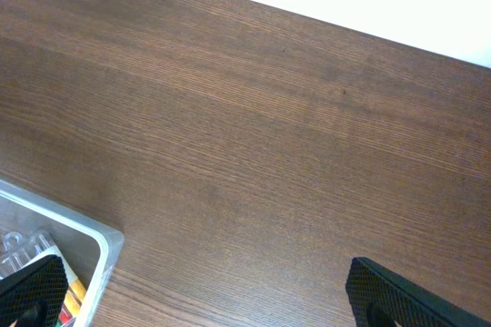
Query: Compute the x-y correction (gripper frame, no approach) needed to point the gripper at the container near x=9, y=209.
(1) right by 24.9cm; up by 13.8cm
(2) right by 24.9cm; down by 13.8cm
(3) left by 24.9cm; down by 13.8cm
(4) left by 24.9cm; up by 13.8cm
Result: (3) left by 24.9cm; down by 13.8cm
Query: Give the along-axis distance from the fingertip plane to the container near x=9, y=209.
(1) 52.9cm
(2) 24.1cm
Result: (2) 24.1cm
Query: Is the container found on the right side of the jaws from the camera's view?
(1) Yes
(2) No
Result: (2) No
